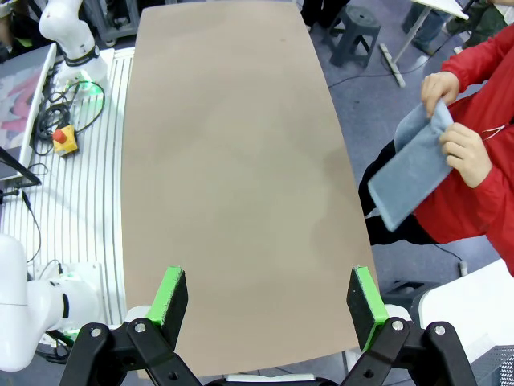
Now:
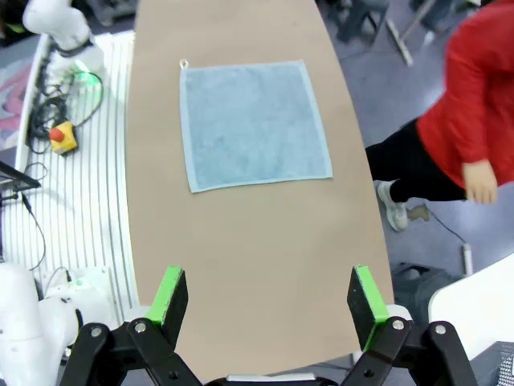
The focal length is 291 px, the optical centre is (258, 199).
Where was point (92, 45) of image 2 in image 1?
[97, 57]
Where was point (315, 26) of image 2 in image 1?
[302, 42]
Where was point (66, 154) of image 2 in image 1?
[67, 156]
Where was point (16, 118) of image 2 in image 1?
[22, 121]
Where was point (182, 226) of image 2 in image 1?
[170, 219]
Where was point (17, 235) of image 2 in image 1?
[14, 230]
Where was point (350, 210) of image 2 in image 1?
[333, 209]
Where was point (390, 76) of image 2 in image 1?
[383, 99]
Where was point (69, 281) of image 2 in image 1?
[60, 273]
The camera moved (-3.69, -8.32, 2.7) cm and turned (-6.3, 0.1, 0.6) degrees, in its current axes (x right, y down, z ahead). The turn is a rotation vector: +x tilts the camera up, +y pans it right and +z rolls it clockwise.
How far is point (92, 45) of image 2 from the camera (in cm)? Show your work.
Same point in image 1: (97, 57)
Lens distortion: too large to triangulate
Estimated depth ≈ 73.8 cm
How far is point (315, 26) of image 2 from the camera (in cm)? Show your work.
Same point in image 1: (302, 42)
Lens distortion: too large to triangulate
Estimated depth ≈ 80.3 cm
